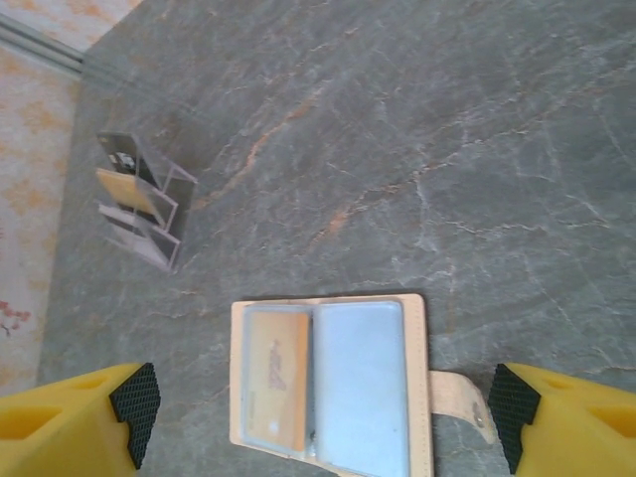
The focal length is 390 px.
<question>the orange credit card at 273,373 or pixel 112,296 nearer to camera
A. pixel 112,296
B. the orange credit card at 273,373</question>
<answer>B</answer>
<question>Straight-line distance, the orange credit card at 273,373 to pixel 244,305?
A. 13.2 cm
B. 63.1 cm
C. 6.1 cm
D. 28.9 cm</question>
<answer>C</answer>
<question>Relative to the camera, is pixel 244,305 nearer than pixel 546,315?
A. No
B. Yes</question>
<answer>A</answer>
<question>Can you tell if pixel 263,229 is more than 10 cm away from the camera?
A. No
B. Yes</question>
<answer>B</answer>
